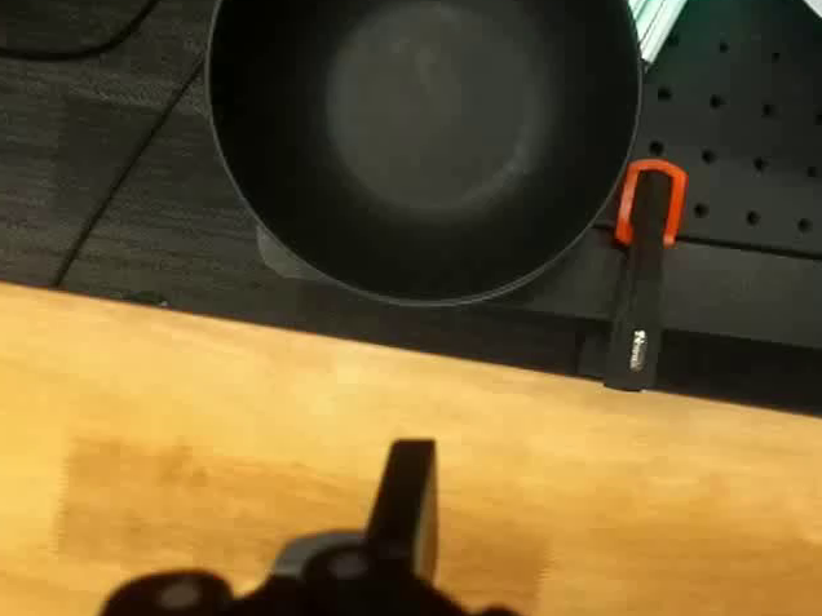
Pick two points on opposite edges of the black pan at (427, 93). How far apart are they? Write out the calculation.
Real size ≈ 19.2 cm
Opposite edges: (210, 102), (641, 102)
Apparent size = 641 − 210 = 431 px
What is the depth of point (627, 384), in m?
0.480
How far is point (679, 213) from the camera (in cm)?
50.3
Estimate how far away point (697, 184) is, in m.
0.504
